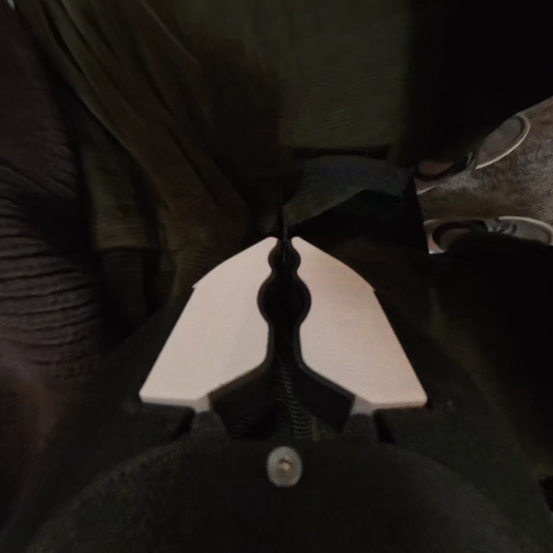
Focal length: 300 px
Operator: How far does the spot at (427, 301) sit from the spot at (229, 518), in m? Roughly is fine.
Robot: 0.19 m.
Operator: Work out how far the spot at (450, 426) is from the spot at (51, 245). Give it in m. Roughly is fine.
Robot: 0.14 m.
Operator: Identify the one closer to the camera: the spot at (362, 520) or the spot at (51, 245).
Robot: The spot at (362, 520).
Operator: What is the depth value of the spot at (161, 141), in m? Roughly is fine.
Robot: 0.15 m.
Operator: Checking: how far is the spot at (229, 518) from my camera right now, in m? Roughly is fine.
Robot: 0.05 m.
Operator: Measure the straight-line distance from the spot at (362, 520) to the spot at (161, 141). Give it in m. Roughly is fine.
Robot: 0.16 m.
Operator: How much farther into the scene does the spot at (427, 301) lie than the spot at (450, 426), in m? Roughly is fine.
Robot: 0.14 m.
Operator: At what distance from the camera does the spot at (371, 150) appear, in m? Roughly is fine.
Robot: 0.16 m.
